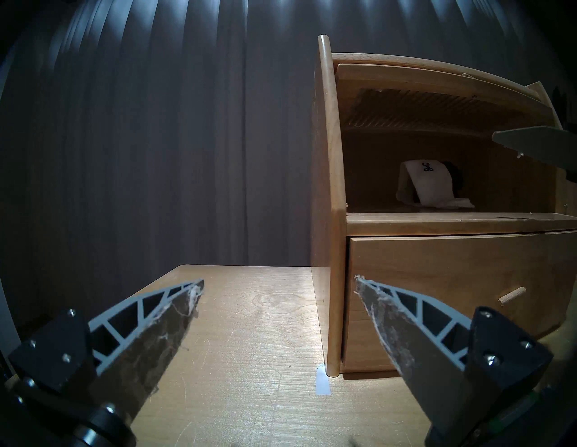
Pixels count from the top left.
| the spot at (496, 177) camera distance | 379 mm |
| depth of the spot at (204, 357) | 252 mm |
| the socks seen at (427, 186)/the spot at (267, 197) farther from lens | The spot at (267, 197) |
| depth reading for the spot at (337, 106) | 215 mm |
| the spot at (360, 284) camera depth | 101 mm |
| the spot at (454, 348) vs the spot at (177, 134) nearer | The spot at (454, 348) |
| distance between the spot at (360, 284) and the socks seen at (427, 186) | 314 mm |
